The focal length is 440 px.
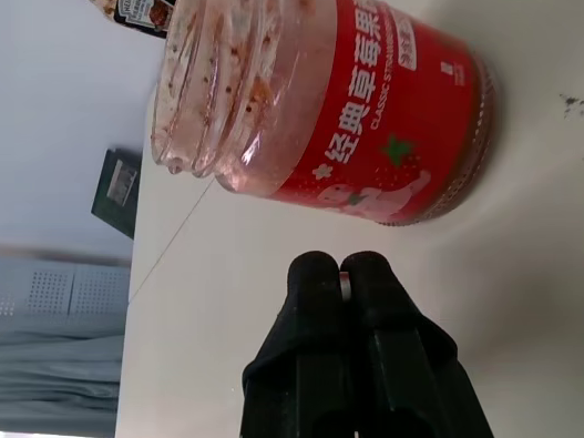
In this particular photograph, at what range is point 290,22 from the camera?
94 millimetres

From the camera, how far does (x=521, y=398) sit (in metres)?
0.100

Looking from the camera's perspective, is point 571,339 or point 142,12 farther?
point 142,12

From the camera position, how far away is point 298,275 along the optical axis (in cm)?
9.4

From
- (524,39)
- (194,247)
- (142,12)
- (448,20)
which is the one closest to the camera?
(524,39)

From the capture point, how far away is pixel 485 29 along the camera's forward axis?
131 mm

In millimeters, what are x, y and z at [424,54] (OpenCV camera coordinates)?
(33, -40, 109)

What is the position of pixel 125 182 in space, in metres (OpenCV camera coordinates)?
(-0.360, -0.078, 0.952)

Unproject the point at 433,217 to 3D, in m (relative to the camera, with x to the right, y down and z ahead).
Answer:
(0.043, 0.000, 0.134)

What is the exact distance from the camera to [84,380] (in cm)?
113.0

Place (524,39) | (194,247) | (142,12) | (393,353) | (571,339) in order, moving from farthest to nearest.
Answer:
(142,12)
(194,247)
(524,39)
(571,339)
(393,353)

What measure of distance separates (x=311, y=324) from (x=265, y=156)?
0.047 m

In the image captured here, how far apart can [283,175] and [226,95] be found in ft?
0.075

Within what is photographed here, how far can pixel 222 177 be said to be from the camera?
0.114 m

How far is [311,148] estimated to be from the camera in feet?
0.334

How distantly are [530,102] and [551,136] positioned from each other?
1.2 cm

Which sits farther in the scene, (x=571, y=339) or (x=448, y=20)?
(x=448, y=20)

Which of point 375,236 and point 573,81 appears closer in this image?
point 573,81

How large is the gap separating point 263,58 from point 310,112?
15mm

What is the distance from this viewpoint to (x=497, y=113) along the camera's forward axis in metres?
0.123

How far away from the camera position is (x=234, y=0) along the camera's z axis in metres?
0.094

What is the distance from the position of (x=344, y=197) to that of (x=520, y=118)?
2.00 inches

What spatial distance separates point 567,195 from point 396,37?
2.13 inches
